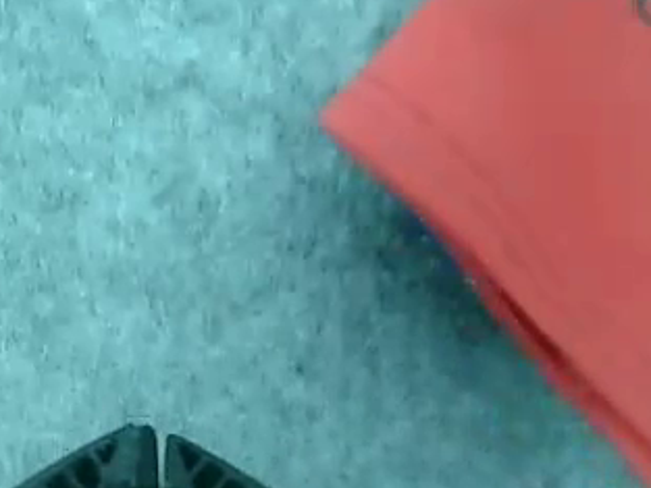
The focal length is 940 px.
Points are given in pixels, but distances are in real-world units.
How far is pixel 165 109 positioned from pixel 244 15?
3.3 centimetres

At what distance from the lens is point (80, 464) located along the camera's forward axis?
0.122m

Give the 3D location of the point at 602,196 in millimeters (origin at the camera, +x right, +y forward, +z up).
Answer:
(63, 225, 11)

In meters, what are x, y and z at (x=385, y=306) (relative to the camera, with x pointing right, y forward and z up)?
(0.016, 0.257, -0.017)

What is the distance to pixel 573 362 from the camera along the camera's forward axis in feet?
0.698

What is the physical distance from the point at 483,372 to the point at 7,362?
5.04 inches

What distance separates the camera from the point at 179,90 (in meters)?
0.251

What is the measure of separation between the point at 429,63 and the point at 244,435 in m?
0.105

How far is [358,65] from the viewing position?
0.261 m

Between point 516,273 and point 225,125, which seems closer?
point 516,273

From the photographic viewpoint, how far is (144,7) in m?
0.251

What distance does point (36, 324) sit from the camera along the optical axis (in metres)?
0.236

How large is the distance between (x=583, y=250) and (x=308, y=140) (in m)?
0.078

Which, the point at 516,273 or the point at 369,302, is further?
the point at 369,302

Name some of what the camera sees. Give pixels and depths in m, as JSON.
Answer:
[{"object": "red shirt", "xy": [639, 156], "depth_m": 0.230}]

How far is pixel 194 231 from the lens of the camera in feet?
0.814

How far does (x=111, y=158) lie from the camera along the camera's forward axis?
0.805 ft
